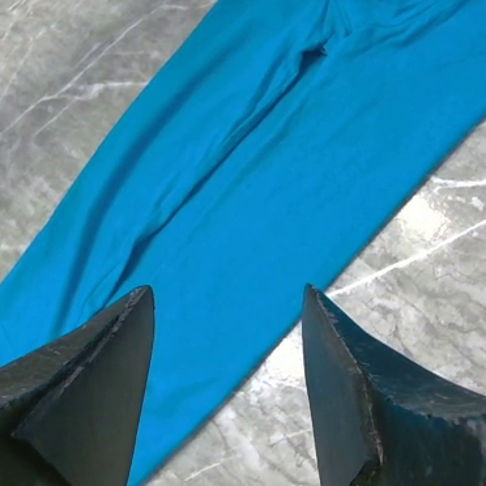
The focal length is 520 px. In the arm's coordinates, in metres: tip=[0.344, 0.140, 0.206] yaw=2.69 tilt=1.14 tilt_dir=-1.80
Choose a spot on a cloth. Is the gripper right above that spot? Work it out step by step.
Cloth: at (357, 50)
Spot straight below the gripper: (374, 327)
Error right in the image: about 0.002 m
Error up in the image: about 0.181 m
Image right, in the arm's axes = (cos(yaw), sin(yaw)) = (cos(2.69), sin(2.69)) = (-0.900, 0.436)
Image up, in the arm's axes = (-sin(yaw), cos(yaw)) = (-0.436, -0.900)
Move = error right * image right + error up * image up = 0.002 * (-0.900, 0.436) + 0.181 * (-0.436, -0.900) = (-0.081, -0.162) m
Target = tip + move = (0.344, 0.140) + (-0.081, -0.162) = (0.263, -0.022) m
Length of the move = sqrt((-0.081)^2 + (-0.162)^2) = 0.181 m
Lined up (within 0.02 m)? 0.181 >= 0.02, so no
